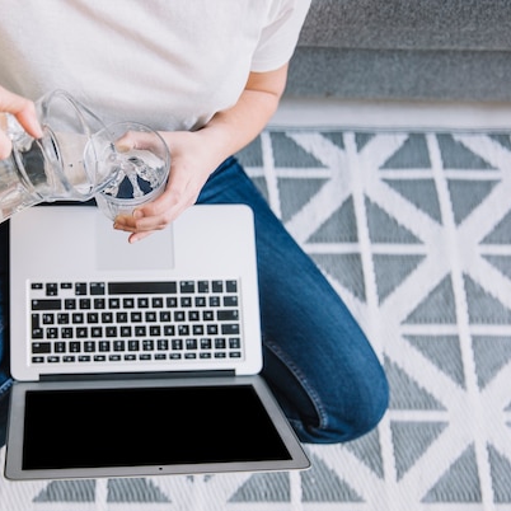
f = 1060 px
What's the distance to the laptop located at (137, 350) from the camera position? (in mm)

About 1336 millimetres

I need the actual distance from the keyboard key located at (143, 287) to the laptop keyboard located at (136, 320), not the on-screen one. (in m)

About 0.043 metres

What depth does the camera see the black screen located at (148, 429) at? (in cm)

About 126.1 centimetres

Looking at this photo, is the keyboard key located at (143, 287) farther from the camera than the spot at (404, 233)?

No

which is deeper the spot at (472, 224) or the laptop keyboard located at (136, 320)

The spot at (472, 224)

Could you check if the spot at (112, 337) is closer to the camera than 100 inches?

Yes

